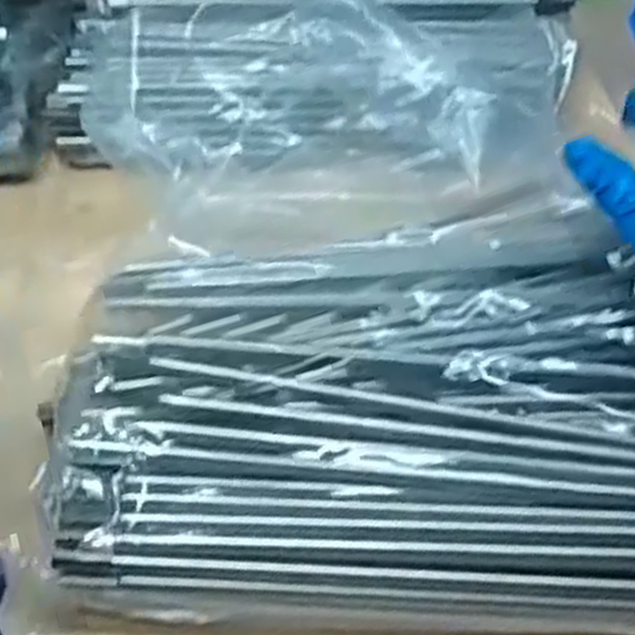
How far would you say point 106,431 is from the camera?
394mm

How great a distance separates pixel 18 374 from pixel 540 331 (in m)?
0.254

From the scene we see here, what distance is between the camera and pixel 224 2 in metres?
0.544

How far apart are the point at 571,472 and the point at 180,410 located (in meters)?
0.164

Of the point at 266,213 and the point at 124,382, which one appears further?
the point at 266,213

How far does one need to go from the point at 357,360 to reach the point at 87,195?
0.214 metres

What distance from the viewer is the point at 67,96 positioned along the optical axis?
0.541m

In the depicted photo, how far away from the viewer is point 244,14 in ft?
1.798

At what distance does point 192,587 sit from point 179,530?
0.87 inches

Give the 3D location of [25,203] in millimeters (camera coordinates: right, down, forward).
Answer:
(-168, -65, 541)

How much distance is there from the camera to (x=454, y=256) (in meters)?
0.474

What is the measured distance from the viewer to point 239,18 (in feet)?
1.795

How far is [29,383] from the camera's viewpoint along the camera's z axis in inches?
18.73

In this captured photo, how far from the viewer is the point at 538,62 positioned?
1.807 feet

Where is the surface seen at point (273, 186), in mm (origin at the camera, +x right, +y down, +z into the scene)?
(-25, -73, 524)

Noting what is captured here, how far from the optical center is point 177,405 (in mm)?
407

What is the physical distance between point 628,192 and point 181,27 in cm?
27.4

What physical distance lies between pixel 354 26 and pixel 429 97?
6.1 centimetres

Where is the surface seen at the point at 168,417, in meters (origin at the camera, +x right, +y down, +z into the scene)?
(-0.062, 0.041, 0.404)

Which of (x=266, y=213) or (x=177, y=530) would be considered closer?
(x=177, y=530)
